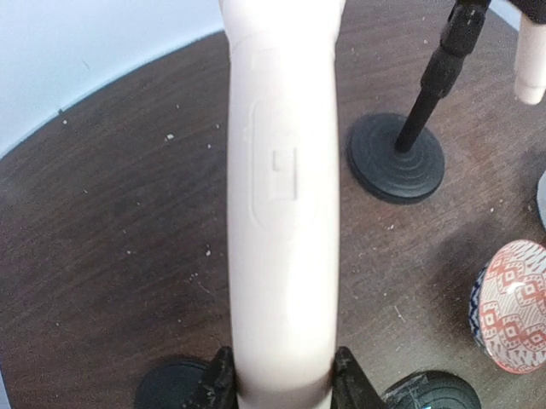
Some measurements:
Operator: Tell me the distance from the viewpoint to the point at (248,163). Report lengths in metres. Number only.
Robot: 0.07
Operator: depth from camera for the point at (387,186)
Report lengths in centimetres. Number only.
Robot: 26
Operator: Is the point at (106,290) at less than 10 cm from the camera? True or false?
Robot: False
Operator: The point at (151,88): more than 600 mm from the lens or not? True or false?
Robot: False
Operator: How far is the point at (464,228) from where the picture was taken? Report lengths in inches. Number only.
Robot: 10
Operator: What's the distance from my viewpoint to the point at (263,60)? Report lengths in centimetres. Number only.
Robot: 7
